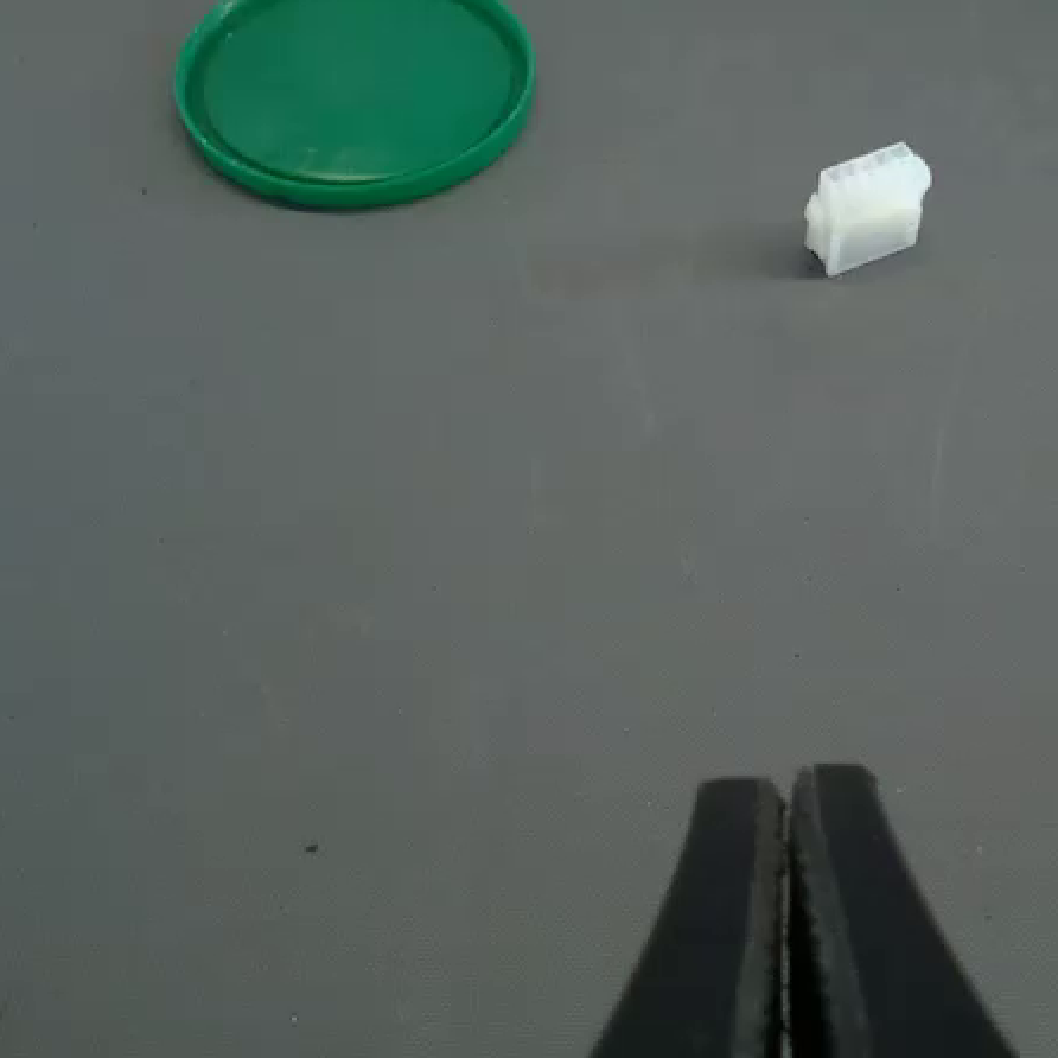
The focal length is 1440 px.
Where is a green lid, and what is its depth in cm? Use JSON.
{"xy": [352, 79], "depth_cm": 36.6}
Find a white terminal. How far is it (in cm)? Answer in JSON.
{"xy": [871, 212], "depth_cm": 33.3}
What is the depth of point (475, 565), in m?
0.29
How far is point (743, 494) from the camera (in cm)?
30.2
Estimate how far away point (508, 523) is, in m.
0.30
